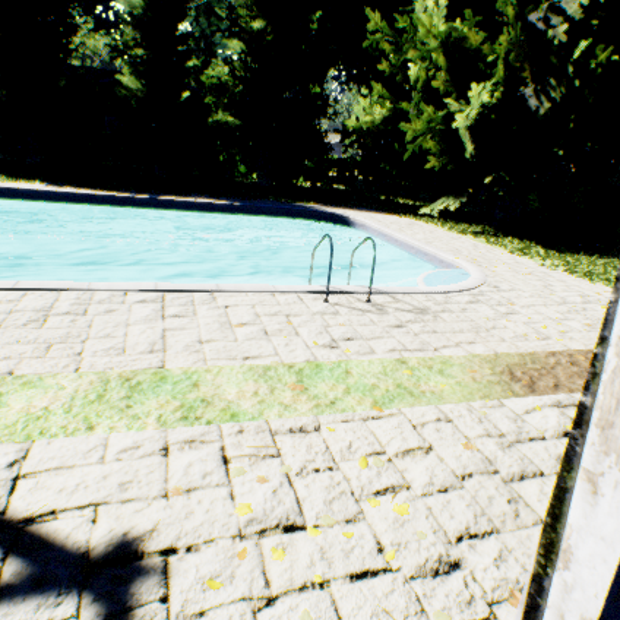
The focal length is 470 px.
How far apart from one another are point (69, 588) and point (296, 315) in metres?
4.19

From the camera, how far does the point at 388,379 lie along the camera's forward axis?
4.68 m

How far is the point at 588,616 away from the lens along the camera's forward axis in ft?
2.83

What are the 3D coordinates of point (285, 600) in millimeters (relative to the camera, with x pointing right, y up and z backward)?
(-107, -1401, -2327)

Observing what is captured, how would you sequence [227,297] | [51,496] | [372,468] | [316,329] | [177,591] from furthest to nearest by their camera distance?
[227,297], [316,329], [372,468], [51,496], [177,591]

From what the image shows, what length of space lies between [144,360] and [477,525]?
3.23 meters

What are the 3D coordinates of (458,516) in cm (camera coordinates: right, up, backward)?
(94, -130, -294)

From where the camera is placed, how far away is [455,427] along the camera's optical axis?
3.92 metres

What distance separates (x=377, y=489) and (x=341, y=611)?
3.04ft

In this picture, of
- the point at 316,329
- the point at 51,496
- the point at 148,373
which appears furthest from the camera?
the point at 316,329

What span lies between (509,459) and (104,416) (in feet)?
10.2

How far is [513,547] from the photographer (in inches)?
108

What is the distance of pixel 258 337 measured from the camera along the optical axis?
212 inches

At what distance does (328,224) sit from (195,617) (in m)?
15.4

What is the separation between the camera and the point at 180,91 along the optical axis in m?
21.6

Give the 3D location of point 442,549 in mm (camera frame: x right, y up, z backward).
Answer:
(768, -1367, -2691)

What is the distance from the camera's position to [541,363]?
5437mm

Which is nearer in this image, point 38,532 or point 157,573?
point 157,573

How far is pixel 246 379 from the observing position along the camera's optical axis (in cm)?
442

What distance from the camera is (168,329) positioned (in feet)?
17.5

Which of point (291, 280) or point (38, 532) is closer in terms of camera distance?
point (38, 532)

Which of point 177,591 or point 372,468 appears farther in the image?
point 372,468

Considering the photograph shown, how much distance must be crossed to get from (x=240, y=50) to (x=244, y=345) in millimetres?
21670
